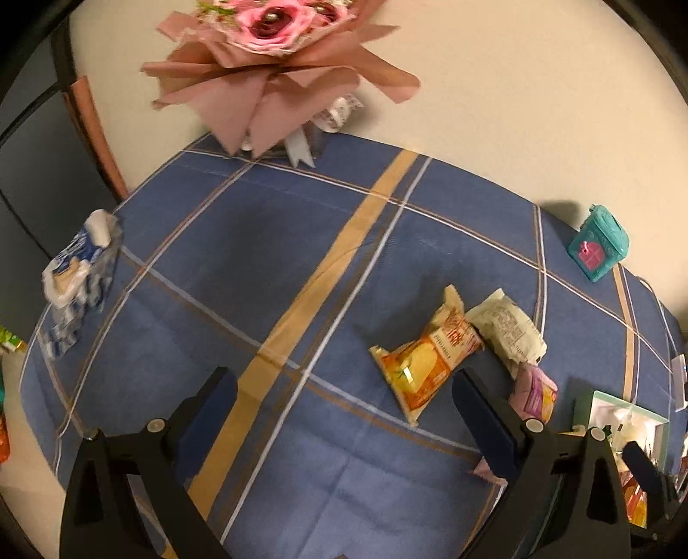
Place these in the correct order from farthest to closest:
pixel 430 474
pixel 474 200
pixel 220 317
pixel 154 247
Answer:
1. pixel 474 200
2. pixel 154 247
3. pixel 220 317
4. pixel 430 474

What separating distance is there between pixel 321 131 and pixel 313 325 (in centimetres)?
29.8

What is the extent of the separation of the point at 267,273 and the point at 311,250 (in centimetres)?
5.2

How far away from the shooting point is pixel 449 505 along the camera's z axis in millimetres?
150

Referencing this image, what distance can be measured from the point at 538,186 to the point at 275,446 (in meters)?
0.49

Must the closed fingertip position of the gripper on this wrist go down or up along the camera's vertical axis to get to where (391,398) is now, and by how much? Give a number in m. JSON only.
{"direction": "down", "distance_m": 0.048}

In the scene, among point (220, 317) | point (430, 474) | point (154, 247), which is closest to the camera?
point (430, 474)

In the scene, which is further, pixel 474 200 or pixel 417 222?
pixel 474 200

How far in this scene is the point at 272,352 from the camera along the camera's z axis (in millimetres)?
213

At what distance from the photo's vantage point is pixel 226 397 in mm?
89

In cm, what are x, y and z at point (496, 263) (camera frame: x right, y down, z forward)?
(17.5, -3.6, 26.4)

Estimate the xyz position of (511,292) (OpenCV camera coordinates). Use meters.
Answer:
(0.183, -0.003, 0.245)

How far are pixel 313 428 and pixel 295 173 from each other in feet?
1.04

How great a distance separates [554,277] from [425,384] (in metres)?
0.24

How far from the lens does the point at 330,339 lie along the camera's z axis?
0.22 metres

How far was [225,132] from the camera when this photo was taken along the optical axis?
8.79 inches

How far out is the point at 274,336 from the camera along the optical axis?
0.725 ft

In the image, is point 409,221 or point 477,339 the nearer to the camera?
point 477,339

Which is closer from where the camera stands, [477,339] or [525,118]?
[477,339]

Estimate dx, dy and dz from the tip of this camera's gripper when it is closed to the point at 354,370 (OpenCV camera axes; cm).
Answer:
(0.9, 2.6, 7.9)

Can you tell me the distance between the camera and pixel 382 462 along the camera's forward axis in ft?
0.56

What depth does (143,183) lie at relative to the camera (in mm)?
349

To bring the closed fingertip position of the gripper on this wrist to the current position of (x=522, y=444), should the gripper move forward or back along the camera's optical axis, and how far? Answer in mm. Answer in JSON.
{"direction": "back", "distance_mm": 75}

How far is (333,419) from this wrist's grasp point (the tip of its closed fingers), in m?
0.09

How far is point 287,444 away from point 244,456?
37 mm

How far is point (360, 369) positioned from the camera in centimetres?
21.0

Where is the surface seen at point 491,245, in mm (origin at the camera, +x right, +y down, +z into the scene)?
(178, -60, 277)
